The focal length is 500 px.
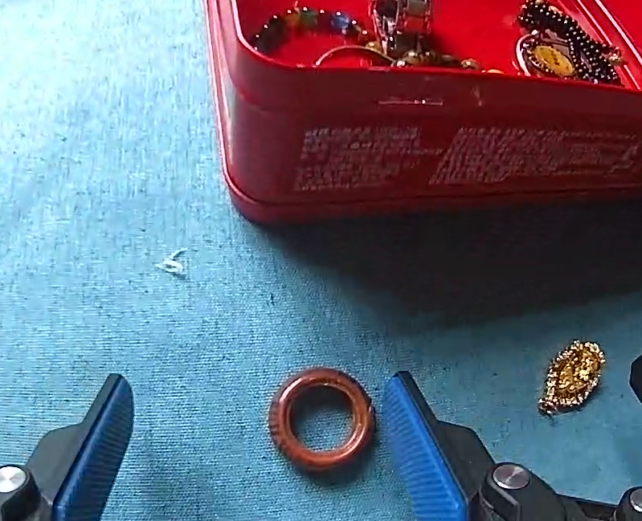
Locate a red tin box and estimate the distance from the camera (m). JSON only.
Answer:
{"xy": [460, 155], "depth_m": 0.141}

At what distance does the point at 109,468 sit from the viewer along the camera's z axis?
9.1 centimetres

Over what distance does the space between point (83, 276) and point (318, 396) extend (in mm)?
81

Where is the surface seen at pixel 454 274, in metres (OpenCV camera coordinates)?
(0.046, 0.005, 0.165)

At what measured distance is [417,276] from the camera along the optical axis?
6.38 inches

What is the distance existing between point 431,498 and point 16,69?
21.7cm

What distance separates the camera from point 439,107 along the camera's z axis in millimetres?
119

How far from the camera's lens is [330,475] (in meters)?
0.13

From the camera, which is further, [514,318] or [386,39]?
[386,39]

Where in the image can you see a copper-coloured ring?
(323, 420)

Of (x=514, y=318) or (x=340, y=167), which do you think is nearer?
(x=340, y=167)

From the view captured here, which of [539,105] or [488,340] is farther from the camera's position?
[488,340]

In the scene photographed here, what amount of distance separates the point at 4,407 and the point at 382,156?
133 millimetres

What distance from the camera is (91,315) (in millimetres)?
137

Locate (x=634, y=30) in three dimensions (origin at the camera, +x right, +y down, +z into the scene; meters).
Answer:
(0.198, -0.138, 0.234)

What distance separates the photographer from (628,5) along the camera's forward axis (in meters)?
0.23

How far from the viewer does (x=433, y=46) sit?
0.21m

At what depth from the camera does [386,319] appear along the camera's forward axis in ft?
0.51

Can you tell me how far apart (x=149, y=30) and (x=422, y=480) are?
200mm
